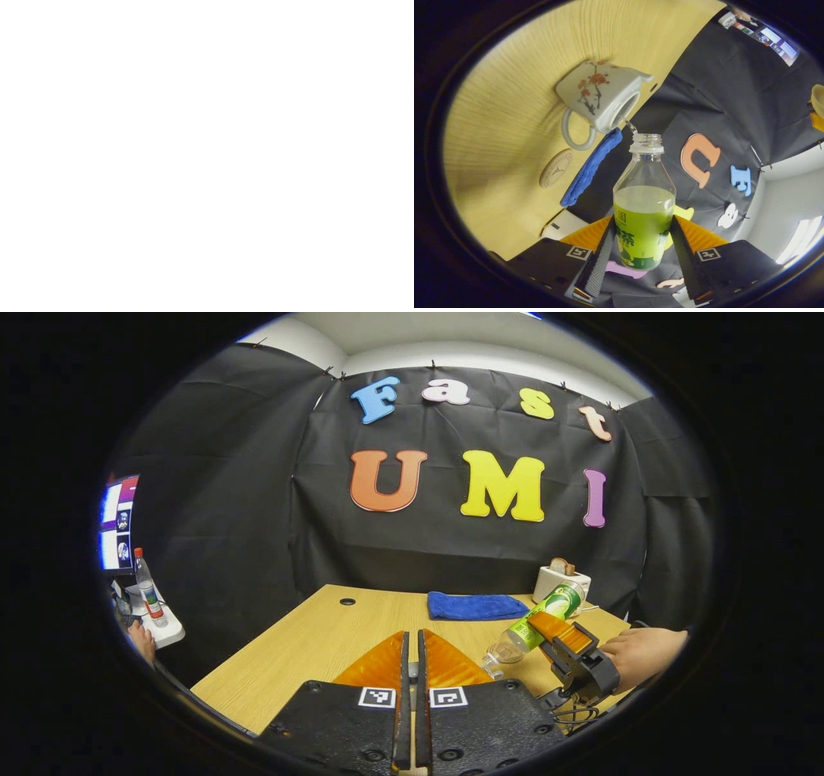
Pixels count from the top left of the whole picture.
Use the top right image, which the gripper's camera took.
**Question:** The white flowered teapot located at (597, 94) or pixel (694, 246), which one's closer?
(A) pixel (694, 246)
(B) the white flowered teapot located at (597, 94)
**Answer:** A

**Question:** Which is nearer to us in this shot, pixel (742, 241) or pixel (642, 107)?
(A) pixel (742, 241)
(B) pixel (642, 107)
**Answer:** A

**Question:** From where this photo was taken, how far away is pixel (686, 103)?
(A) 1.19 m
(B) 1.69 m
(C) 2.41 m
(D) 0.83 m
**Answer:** D

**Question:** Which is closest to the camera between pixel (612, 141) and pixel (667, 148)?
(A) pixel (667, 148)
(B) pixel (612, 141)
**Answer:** B

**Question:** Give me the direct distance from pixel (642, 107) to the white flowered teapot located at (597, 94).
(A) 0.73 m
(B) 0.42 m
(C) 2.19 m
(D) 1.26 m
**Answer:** A

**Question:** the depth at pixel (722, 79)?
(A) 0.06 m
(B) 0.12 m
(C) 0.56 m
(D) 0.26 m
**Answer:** C

